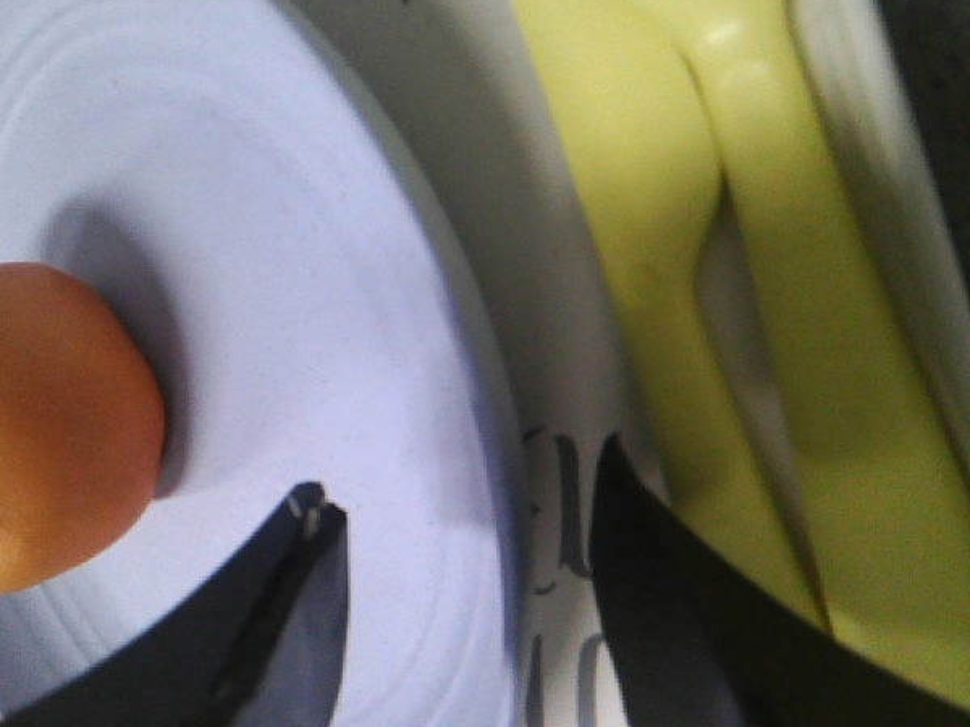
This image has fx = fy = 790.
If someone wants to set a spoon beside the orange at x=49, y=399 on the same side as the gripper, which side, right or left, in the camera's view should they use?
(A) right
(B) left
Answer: (A) right
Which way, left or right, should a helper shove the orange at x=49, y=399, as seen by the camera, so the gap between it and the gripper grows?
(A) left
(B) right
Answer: (A) left
